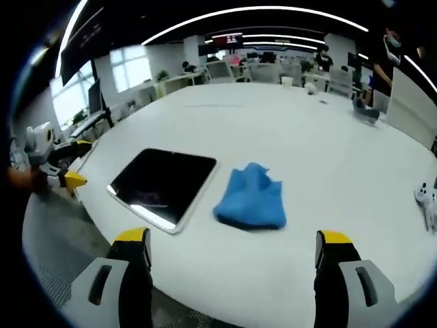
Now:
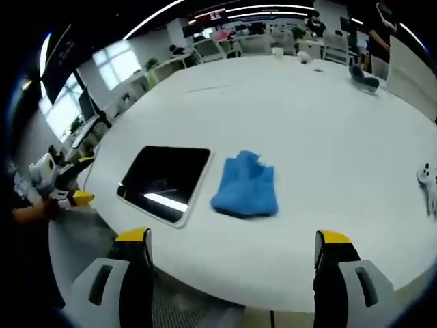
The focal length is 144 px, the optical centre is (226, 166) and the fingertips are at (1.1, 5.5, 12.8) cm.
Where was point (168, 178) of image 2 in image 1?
[167, 182]
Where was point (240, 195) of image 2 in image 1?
[246, 204]
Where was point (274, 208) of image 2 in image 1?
[282, 219]
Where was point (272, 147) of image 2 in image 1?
[278, 164]
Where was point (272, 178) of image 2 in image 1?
[280, 192]
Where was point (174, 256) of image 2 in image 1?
[165, 264]
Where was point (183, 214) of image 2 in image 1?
[180, 220]
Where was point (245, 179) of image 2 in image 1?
[253, 190]
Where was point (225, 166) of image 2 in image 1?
[232, 176]
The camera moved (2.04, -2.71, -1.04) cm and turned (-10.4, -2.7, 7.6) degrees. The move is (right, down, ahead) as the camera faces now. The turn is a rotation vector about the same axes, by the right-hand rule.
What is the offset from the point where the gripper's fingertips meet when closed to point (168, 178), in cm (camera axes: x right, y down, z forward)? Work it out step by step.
In image 1: (167, 182)
Lens distortion: small
With the camera's turn undone = (167, 182) rotated by (10.4, 2.7, -7.6) degrees = (176, 163)
Shift in y = 163 - 178 = -15 px
Pixels from centre = 163 - 166 = -3 px
Depth = (focal length * move down - pixels from centre * move ahead) / shift = (144 * (-2.71) - (-3) * (-1.04)) / (-15) = (-390.24 - 3.12) / (-15) = -393.36 / (-15) = 26.2 cm
Right of the camera ~ -11.3 cm
Down from the camera ~ 2.2 cm
From the fingertips = (right, down, depth) - fingertips = (-11.3, 2.2, 26.2) - (1.1, 5.5, 12.8) = (-12.4, -3.3, 13.4) cm
Between the fingers? no
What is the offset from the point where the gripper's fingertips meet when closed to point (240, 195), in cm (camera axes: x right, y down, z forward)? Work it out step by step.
In image 1: (246, 204)
Lens distortion: small
With the camera's turn undone = (246, 204) rotated by (10.4, 2.7, -7.6) degrees = (255, 174)
Shift in y = 174 - 195 = -21 px
Pixels from centre = 174 - 166 = 8 px
Depth = (focal length * move down - pixels from centre * move ahead) / shift = (144 * (-2.71) - 8 * (-1.04)) / (-21) = (-390.24 - (-8.32)) / (-21) = -381.92 / (-21) = 18.2 cm
Right of the camera = (x - centre x) * depth / focal length = (240 - 226) * 18.2 / 144 = 1.8 cm
Down from the camera = (y - centre y) * depth / focal length = (195 - 166) * 18.2 / 144 = 3.7 cm
From the fingertips = (right, down, depth) - fingertips = (1.8, 3.7, 18.2) - (1.1, 5.5, 12.8) = (0.7, -1.8, 5.4) cm
Between the fingers? no
